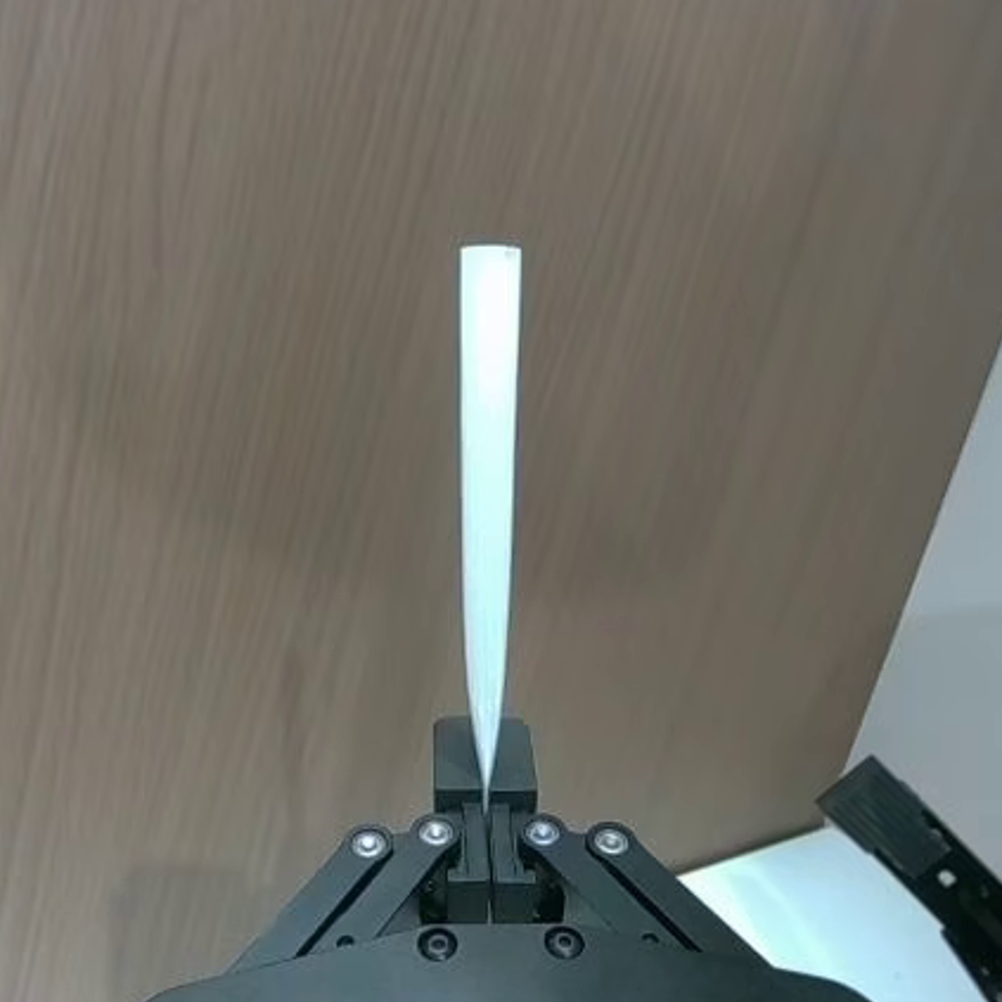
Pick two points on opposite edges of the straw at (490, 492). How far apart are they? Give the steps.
Real span ≈ 9.1 cm
Opposite edges: (490, 245), (490, 780)
Span in the image = 780 - 245 = 535 px
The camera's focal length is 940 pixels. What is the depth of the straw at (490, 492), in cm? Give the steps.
Distance = focal length · real span / span in the image = 940 · 9.1 / 535 = 16.0 cm
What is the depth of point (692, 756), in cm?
60.4
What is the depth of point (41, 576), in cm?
29.4
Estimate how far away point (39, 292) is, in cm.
26.8
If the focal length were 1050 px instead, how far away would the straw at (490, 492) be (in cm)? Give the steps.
Distance = focal length · real span / span in the image = 1050 · 9.1 / 535 = 17.9 cm
